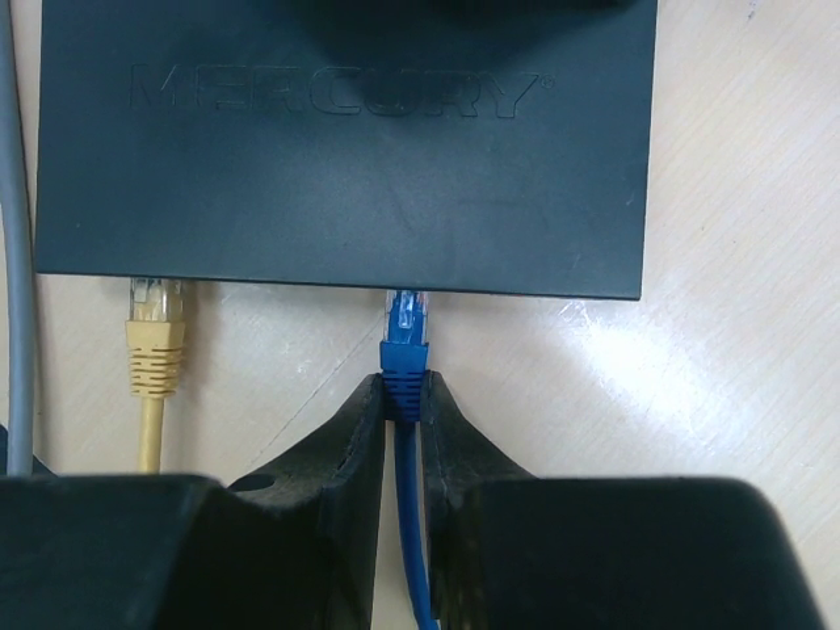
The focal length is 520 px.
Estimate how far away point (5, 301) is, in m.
0.161
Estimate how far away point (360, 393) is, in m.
0.126
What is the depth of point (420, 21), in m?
0.126
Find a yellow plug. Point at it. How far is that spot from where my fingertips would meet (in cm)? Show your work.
Where the fingertips would meet: at (404, 385), depth ≈ 14.9 cm
Yellow plug: at (155, 327), depth ≈ 14.1 cm
Forward = object depth - fingertip depth = 14.1 - 14.9 = -0.8 cm
Right of the fingertips ≈ -6.8 cm
Down from the fingertips ≈ -1.7 cm
Distance = √(forward² + right² + down²) = √((-0.8)² + (-6.8)² + (-1.7)²) = 7.1 cm
